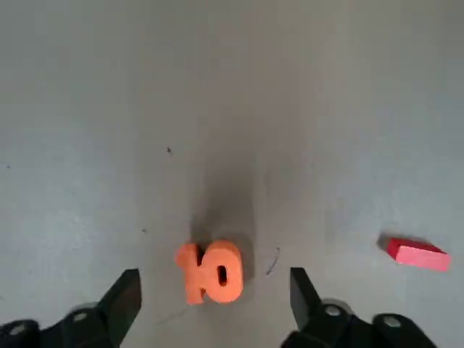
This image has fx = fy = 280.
[request] Which way is the small pink block from the fingertips, left or right, and how far?
A) 121 millimetres right
B) 121 millimetres left
[reply] A)
[request] How far does the small pink block lie from the point of view of this shot?
A) 168 millimetres
B) 113 millimetres
[reply] A)
